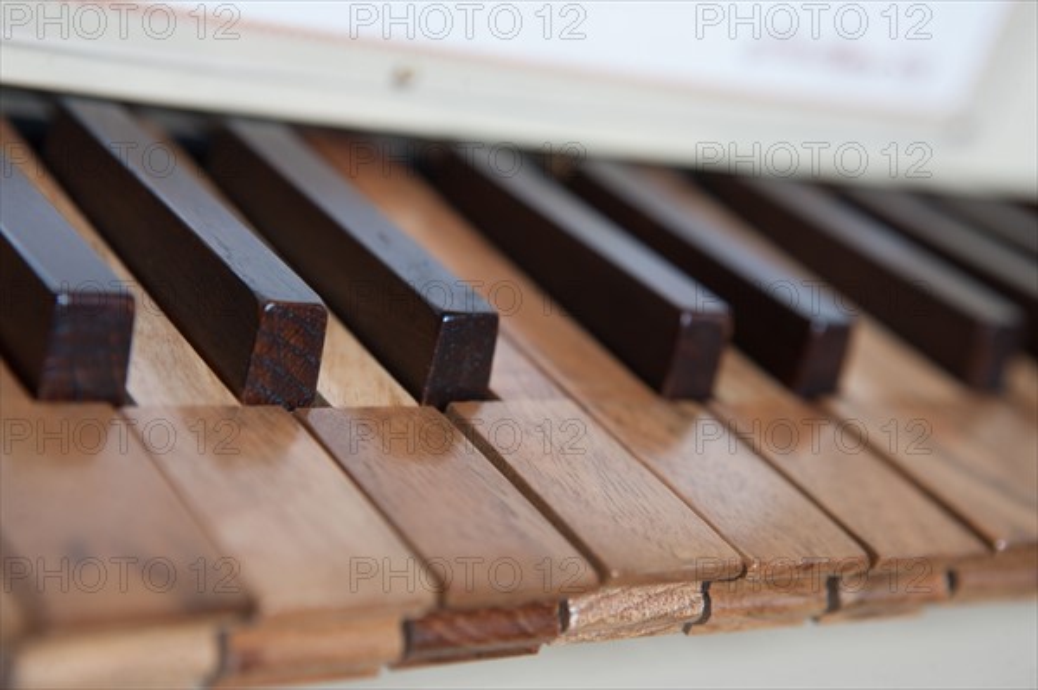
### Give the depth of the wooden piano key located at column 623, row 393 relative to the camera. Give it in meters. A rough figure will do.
0.32 meters

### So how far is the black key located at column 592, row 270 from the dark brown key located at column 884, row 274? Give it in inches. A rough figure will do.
3 inches

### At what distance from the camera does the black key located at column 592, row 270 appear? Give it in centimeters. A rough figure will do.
34 centimeters

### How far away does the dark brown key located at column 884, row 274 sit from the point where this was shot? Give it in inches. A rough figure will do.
15 inches

